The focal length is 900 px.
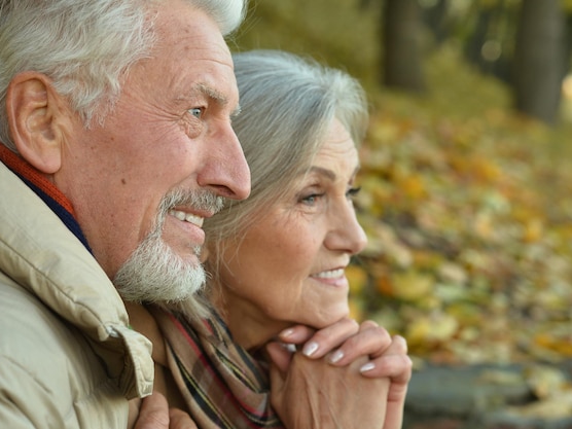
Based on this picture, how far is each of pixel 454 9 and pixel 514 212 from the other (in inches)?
997

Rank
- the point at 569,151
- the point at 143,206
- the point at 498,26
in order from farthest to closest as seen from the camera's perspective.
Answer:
the point at 498,26 → the point at 569,151 → the point at 143,206

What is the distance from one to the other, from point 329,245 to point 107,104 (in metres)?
0.95

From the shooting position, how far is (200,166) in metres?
2.18

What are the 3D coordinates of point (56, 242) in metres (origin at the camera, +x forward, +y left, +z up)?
(1.77, 0.45, -0.05)

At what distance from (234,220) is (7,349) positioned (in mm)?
1168

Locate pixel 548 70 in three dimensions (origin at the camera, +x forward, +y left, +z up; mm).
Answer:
(16296, -4758, 2607)

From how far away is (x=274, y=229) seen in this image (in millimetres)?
2721

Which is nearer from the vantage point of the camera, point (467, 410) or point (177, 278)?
point (177, 278)

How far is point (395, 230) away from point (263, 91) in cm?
381

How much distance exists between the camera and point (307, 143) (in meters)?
2.72

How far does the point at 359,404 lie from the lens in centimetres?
267

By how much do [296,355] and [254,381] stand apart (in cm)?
16

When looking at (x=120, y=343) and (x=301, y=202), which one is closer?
(x=120, y=343)

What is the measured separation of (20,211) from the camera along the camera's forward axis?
5.81 ft

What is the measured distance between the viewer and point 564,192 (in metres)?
11.7

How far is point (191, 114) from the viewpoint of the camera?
7.16 feet

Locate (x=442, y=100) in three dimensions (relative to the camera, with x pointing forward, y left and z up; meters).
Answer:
(14.89, -2.59, 1.89)

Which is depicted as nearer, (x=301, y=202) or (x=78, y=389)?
(x=78, y=389)

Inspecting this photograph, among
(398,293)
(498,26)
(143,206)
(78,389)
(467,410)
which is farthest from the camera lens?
(498,26)

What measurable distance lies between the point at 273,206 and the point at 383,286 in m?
2.82

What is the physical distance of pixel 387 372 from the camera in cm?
267

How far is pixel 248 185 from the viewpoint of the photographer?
2243 mm
